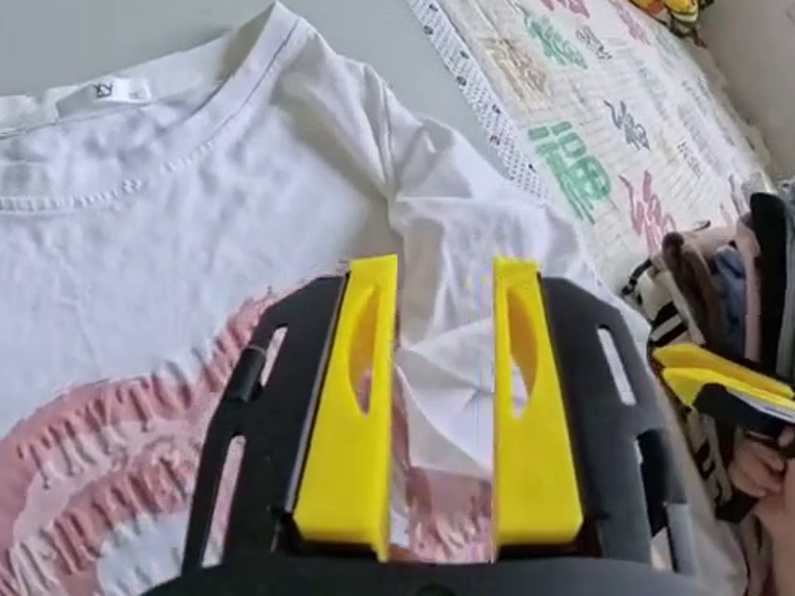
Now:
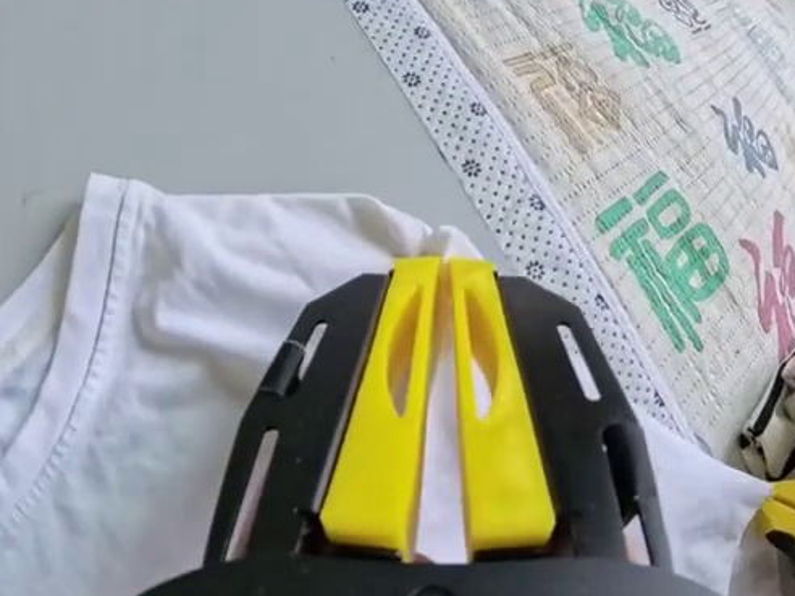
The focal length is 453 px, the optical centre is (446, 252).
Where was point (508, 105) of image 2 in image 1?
[481, 61]
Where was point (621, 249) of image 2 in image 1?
[542, 152]
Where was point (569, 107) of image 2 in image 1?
[514, 72]
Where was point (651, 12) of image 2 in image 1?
[570, 37]
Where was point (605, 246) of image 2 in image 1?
[533, 146]
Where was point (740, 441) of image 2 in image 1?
[624, 290]
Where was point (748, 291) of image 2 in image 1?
[625, 206]
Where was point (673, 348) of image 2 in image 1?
[575, 216]
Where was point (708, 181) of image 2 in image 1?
[599, 137]
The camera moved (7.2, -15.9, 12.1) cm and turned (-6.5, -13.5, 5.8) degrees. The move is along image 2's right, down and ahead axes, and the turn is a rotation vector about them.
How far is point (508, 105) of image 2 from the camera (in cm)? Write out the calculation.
Same point in image 1: (481, 61)
Lens distortion: too large to triangulate
Depth by eye ≈ 27.7 cm
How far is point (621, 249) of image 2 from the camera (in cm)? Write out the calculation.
Same point in image 1: (542, 152)
Lens distortion: small
With the camera's turn undone = (542, 152) rotated by (6.5, 13.5, -5.8) degrees = (652, 69)
Parallax in y = 69 - 249 = -180 px
Pixels from centre = 69 - 252 = -183 px
Depth = (focal length × move down - pixels from centre × move ahead) / parallax = (453 × (-15.9) - (-183) × 12.1) / (-180) = (-7202.7 - (-2214.3)) / (-180) = -4988.4 / (-180) = 27.7 cm
